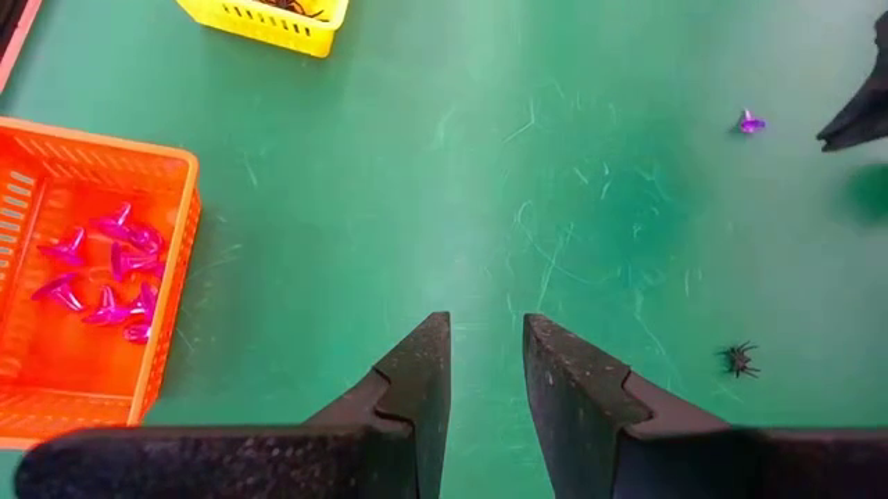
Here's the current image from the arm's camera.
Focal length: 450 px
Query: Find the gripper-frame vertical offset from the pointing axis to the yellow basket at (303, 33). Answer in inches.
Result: up by 3.6 in
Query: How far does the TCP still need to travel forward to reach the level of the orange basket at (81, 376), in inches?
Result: 4.7 in
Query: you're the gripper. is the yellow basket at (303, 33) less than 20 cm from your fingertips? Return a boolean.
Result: false
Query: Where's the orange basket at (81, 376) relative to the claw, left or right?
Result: left
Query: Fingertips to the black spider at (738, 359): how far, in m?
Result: 0.342 m
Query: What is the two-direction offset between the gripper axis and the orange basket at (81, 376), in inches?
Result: left by 8.7 in, down by 3.8 in
